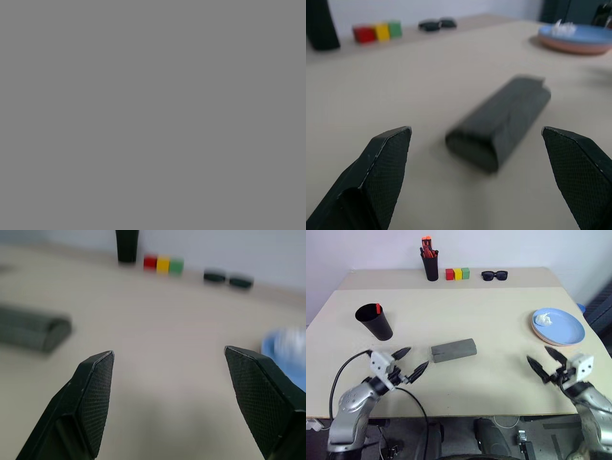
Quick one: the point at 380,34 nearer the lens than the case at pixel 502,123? no
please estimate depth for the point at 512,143 ~17.8 cm
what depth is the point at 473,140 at ~16.5 cm
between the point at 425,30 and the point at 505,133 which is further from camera the point at 425,30
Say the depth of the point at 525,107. ~21.0 cm
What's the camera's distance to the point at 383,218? ~6.6 cm
